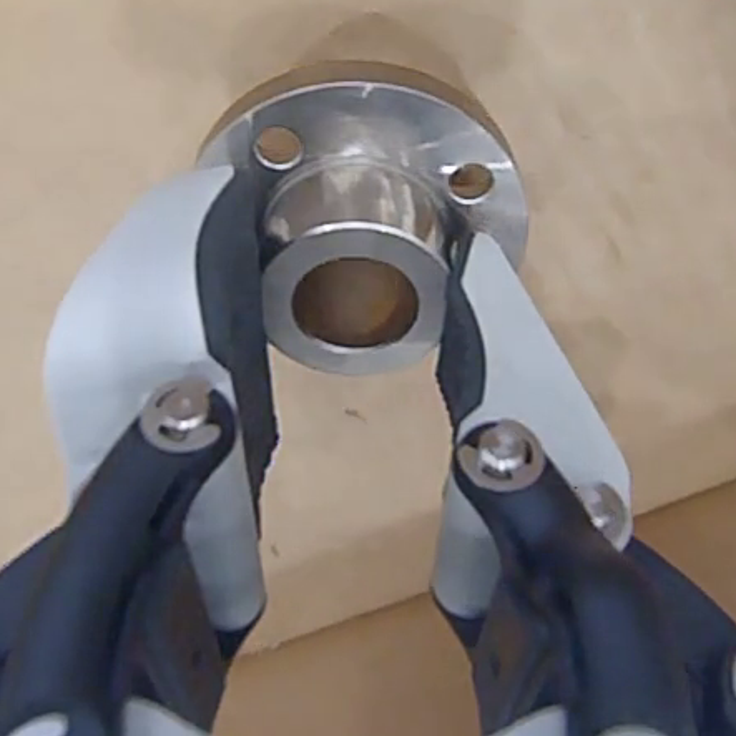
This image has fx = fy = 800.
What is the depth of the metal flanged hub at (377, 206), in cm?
12.6
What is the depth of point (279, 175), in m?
0.123
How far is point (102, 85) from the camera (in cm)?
14.4
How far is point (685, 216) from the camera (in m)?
0.138
